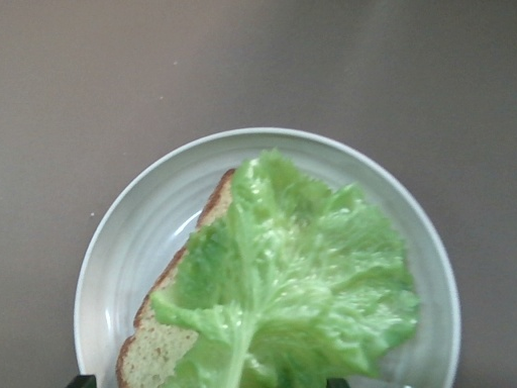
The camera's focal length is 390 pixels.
1. Would the test x < width / 2 evaluate to true for the beige plate near (114, 285)?
Yes
2. Say the beige plate near (114, 285) is blown rightward. Does it drift toward the edge or the middle of the image?
The middle
